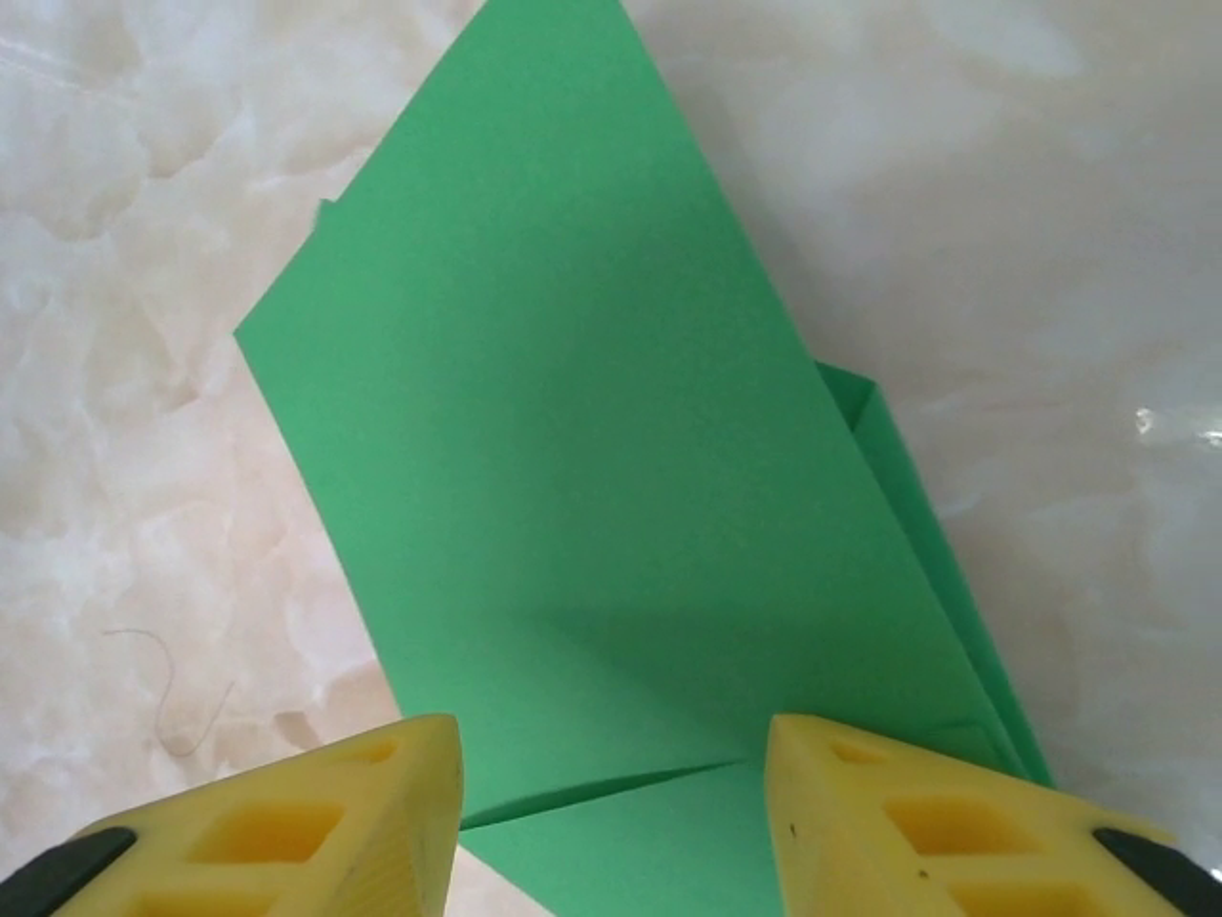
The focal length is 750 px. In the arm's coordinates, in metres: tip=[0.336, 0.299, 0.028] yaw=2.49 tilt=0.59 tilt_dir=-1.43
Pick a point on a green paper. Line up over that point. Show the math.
Green paper: pixel (621, 543)
Where the gripper would land: (647, 722)
Error right in the picture ≈ -0.002 m
Error up in the picture ≈ 0.025 m
Picture right, in the arm's axes = (cos(yaw), sin(yaw)) = (cos(2.49), sin(2.49)) = (-0.795, 0.606)
Picture up, in the arm's axes = (-sin(yaw), cos(yaw)) = (-0.606, -0.795)
Move = error right × picture right + error up × picture up = -0.002 × (-0.795, 0.606) + 0.025 × (-0.606, -0.795) = (-0.014, -0.021) m
New position = tip + move = (0.336, 0.299) + (-0.014, -0.021) = (0.322, 0.278) m
Distance to move = √((-0.014)² + (-0.021)²) = 0.025 m
Already lined up (within 0.02 m)? 0.025 ≥ 0.02, so no
